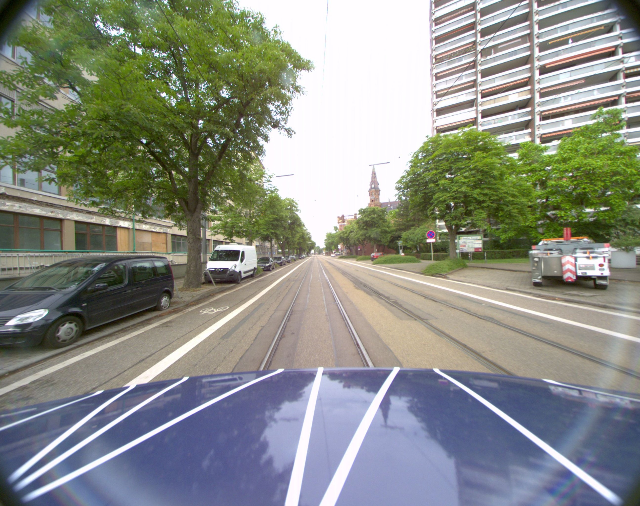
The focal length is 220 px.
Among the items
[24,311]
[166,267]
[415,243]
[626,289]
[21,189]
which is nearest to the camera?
[24,311]

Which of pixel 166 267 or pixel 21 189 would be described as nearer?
pixel 166 267

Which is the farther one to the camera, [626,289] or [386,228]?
[386,228]

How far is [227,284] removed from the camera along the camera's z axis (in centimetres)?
1374

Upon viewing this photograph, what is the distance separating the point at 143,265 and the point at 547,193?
2951 cm

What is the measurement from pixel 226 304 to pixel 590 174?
91.3ft

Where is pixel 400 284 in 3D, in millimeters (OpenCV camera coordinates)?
(3904, 1449, 11140)

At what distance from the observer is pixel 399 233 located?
41.2 metres

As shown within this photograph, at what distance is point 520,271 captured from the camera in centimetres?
1403

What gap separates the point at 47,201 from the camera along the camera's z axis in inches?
620

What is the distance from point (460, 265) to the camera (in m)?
17.4

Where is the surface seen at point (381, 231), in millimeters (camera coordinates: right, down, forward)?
(12284, -4895, 46074)

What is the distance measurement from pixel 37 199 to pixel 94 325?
1828 centimetres

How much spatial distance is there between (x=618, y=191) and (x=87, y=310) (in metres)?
31.5

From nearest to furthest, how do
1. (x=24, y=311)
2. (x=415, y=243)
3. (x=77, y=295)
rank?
1. (x=24, y=311)
2. (x=77, y=295)
3. (x=415, y=243)

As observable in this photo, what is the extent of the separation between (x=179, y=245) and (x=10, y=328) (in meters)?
35.0

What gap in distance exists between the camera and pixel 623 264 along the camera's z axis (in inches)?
500

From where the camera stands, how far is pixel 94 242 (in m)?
22.9

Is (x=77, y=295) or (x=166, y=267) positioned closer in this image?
(x=77, y=295)

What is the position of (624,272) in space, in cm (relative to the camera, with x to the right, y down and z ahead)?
(1593, 90, 1179)

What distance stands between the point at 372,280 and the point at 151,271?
33.7ft

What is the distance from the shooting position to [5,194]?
13.6 meters

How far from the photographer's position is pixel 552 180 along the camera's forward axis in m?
19.4
